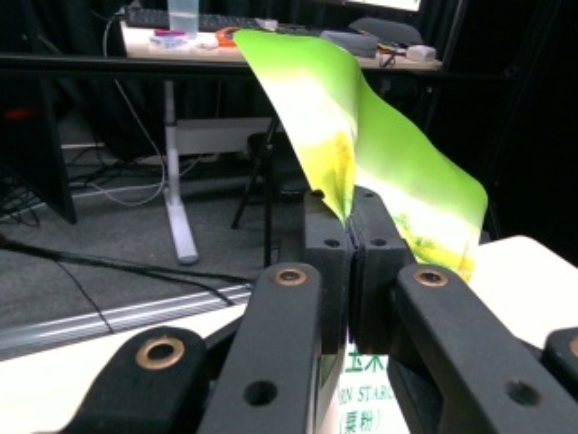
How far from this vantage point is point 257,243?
157.9 centimetres

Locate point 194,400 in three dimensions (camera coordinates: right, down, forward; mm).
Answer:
(-13, 26, 56)

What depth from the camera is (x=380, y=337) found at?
0.085 metres

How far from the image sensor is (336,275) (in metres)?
0.083

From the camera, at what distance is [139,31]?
1.113 m

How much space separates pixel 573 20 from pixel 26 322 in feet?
6.127

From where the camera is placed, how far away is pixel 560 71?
119.3cm

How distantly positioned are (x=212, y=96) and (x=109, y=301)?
98.3 cm

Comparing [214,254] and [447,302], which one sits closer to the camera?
[447,302]

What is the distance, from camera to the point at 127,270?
1.375 m

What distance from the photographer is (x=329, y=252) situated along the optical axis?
0.270ft

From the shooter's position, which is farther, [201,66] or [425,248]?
[201,66]

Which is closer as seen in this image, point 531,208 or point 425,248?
point 425,248

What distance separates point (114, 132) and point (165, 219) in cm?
51.4

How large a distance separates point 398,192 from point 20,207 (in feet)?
5.934

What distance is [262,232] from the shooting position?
64.81 inches

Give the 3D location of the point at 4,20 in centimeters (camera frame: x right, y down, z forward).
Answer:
(-76.6, -53.0, 109.2)

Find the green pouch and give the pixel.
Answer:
[363, 143]
